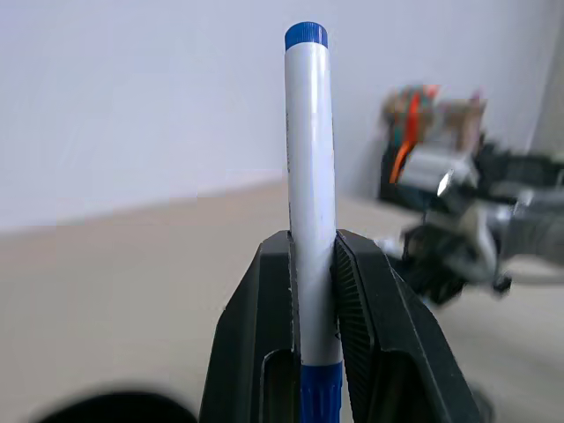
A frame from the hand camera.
<question>Depth of the spot at pixel (371,266) from the viewer?
[A] 0.073 metres [B] 0.268 metres [C] 0.174 metres [D] 0.113 metres</question>
<answer>A</answer>
<question>The spot at pixel (478,232) and the spot at pixel (336,326): which is further from the camera?
[A] the spot at pixel (478,232) [B] the spot at pixel (336,326)</question>
<answer>A</answer>
<question>Checking: how far is the spot at pixel (411,242) from the spot at pixel (502,279)?
[A] 0.156 metres [B] 0.079 metres [C] 0.040 metres [D] 0.307 metres</question>
<answer>B</answer>
<question>Distance of the spot at pixel (464,271) relative to the spot at pixel (336,326)?
[A] 0.125 metres [B] 0.228 metres</question>
<answer>B</answer>
<question>Give me the depth of the spot at pixel (411,242).
[A] 0.151 metres [B] 0.302 metres</question>
<answer>B</answer>
